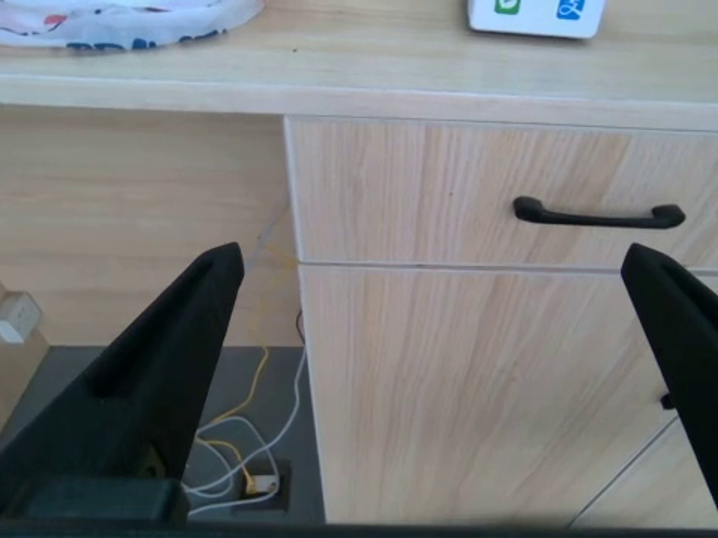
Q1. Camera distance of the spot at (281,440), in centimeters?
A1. 110 cm

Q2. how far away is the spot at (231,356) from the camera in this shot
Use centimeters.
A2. 124 cm

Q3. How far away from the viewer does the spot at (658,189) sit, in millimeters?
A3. 343 mm

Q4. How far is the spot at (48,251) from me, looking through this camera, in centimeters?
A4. 106 cm

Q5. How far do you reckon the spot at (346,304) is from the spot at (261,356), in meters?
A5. 0.84 m

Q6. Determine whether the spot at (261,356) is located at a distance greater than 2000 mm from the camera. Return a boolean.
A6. False

